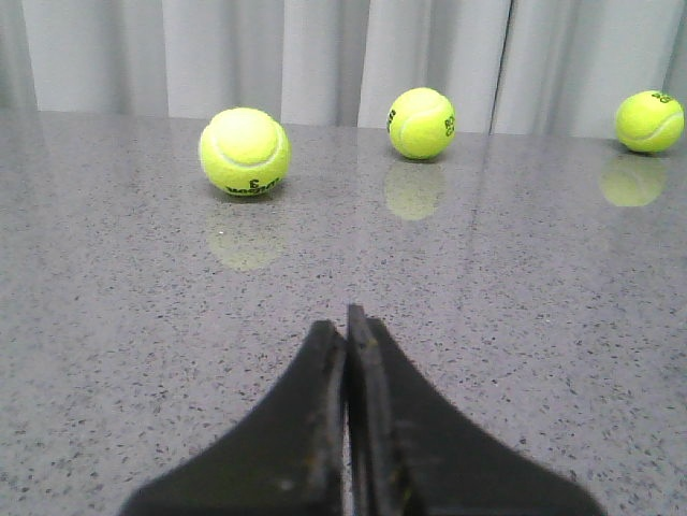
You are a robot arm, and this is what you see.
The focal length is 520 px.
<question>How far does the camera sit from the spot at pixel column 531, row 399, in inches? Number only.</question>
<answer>8.6</answer>
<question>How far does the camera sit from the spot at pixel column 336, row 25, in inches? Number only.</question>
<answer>23.8</answer>
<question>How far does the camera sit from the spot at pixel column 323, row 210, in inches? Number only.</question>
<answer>15.6</answer>
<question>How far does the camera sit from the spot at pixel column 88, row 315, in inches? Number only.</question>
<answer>10.3</answer>
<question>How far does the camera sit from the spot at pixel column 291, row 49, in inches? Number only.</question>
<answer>23.7</answer>
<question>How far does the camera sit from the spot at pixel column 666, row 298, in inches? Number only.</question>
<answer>11.7</answer>
